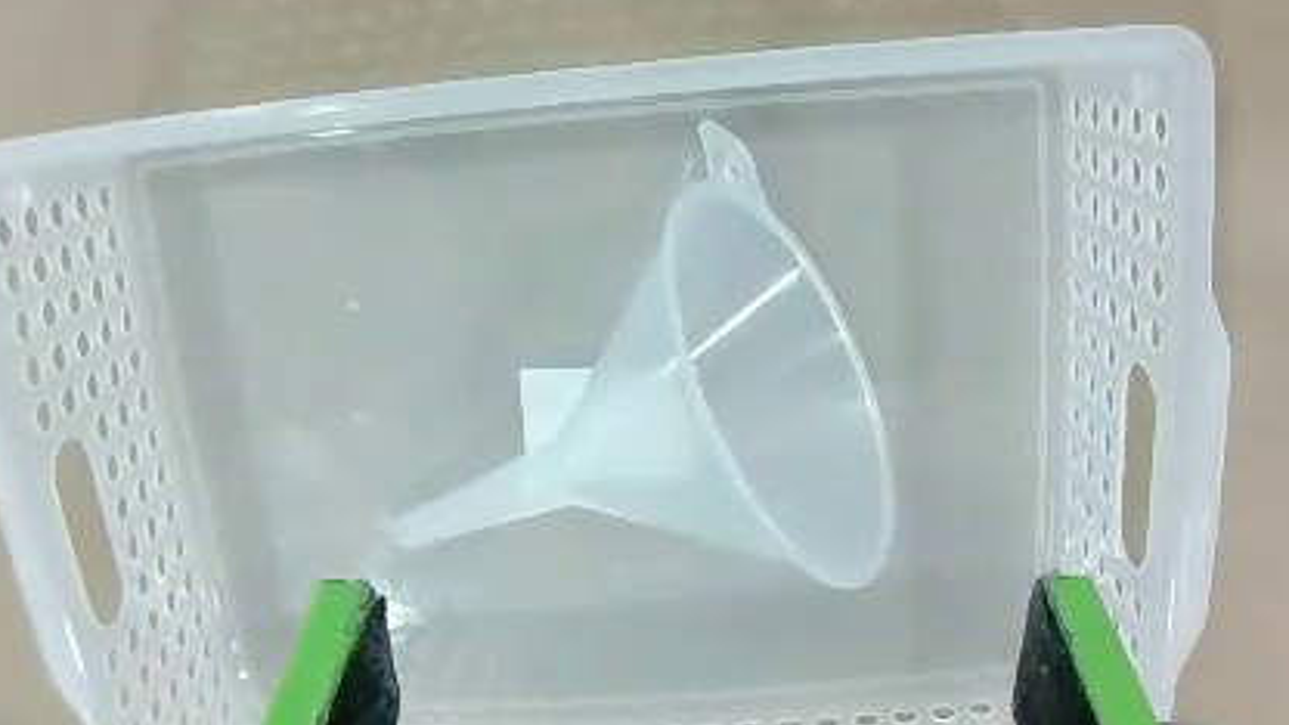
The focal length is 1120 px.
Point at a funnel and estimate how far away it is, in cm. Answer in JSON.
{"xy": [723, 422], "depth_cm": 32.0}
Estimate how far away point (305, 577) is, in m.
0.336
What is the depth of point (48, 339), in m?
0.261
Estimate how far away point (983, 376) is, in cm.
31.2
